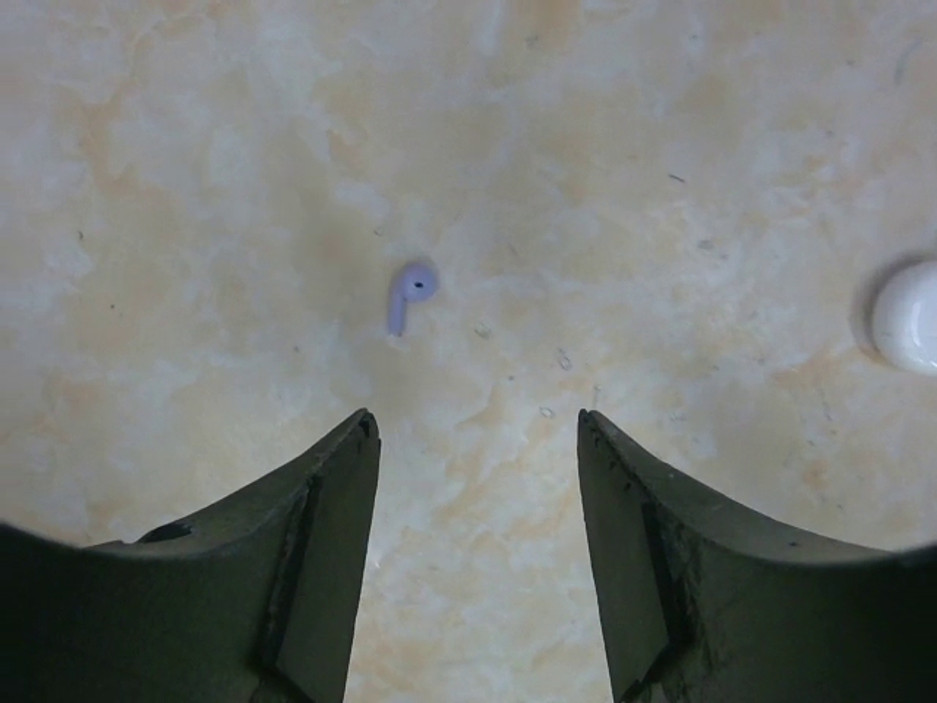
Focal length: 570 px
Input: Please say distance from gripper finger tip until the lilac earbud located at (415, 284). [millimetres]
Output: 106 mm
